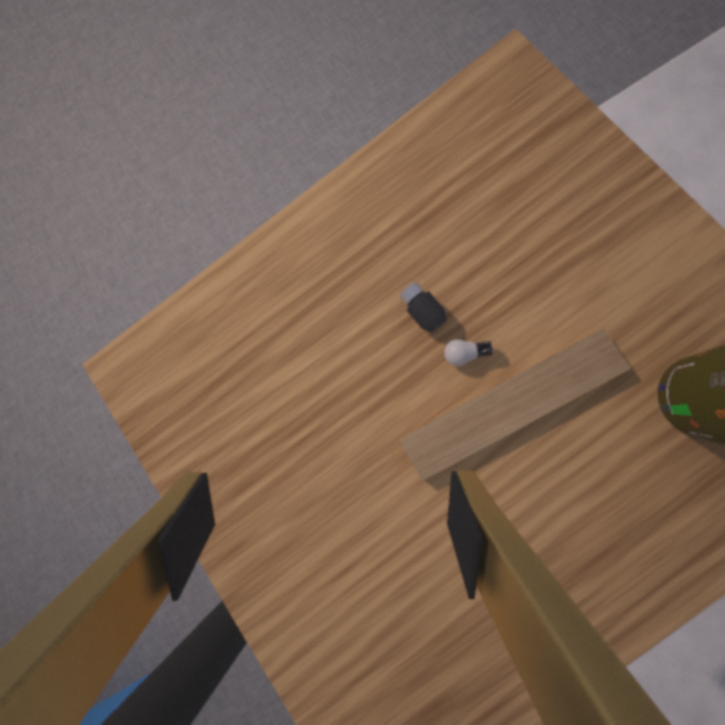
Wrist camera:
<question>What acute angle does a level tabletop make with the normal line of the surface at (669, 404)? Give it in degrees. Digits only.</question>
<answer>6</answer>
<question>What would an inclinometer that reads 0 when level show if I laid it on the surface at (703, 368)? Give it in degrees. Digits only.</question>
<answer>85</answer>
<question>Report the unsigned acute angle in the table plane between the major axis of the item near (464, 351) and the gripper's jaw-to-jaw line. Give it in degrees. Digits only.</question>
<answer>7</answer>
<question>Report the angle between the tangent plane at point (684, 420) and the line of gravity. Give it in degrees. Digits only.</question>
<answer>6</answer>
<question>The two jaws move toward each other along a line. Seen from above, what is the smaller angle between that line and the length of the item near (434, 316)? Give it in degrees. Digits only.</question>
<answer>52</answer>
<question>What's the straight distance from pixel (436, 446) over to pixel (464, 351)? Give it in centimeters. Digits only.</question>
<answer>7</answer>
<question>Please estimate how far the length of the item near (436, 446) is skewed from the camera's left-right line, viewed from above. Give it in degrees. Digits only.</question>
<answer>29</answer>
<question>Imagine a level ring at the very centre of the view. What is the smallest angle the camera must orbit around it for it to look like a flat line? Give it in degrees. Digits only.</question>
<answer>80</answer>
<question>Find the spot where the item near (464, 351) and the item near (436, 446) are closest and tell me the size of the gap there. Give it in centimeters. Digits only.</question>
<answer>2</answer>
